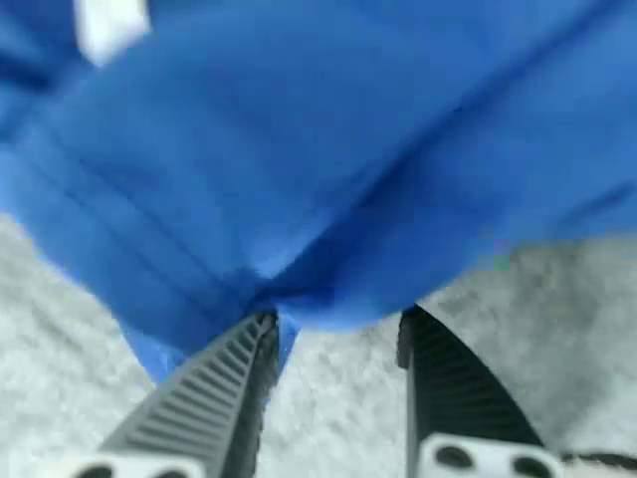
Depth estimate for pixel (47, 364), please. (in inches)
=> about 5.9 in
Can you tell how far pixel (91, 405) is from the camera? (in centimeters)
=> about 16.3 cm
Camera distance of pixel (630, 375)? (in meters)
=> about 0.198 m
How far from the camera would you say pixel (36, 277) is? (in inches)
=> about 5.3 in
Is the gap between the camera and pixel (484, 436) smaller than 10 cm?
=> yes
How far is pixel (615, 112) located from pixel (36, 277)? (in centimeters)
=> about 17.5 cm
